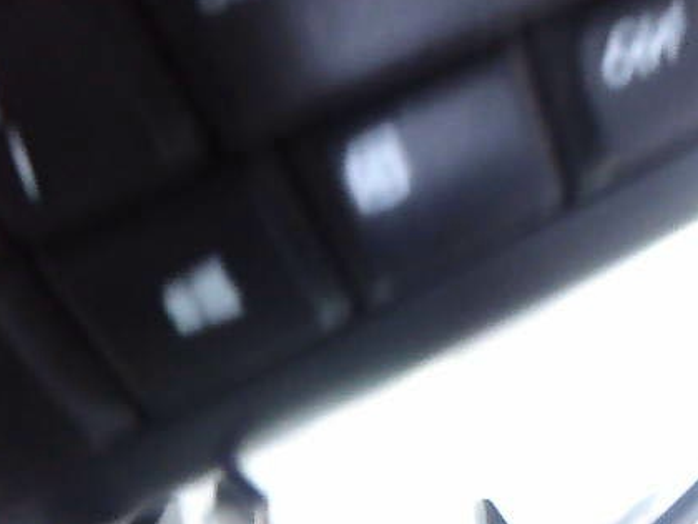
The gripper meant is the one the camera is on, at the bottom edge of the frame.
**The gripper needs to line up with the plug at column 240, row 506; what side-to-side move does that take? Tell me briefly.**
Probably 1.0 centimetres left.

